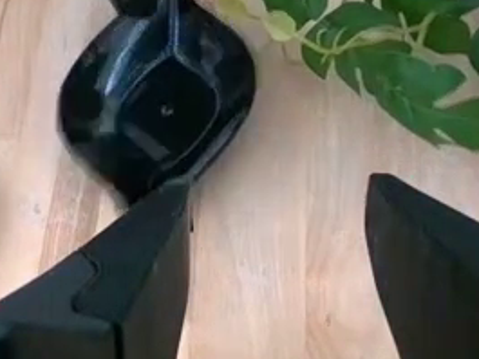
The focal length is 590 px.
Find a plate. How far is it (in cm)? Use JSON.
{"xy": [158, 114], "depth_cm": 25.2}
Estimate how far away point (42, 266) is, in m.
0.263
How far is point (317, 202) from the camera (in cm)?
25.0
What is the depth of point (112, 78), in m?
0.260
